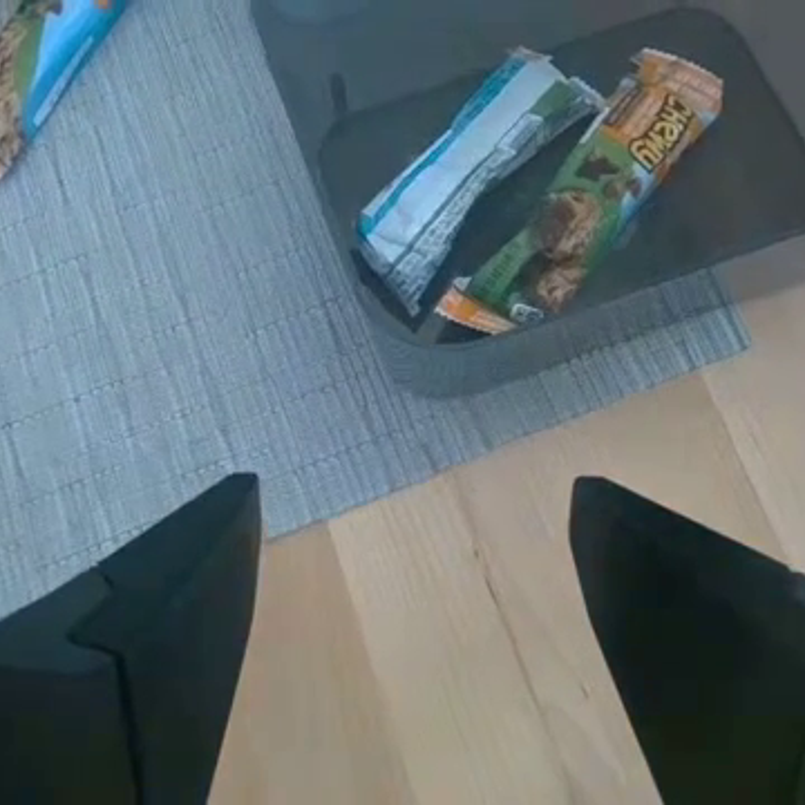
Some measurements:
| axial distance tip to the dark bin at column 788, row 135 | 19.1 cm |
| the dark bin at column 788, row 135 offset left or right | 15.8 cm right |
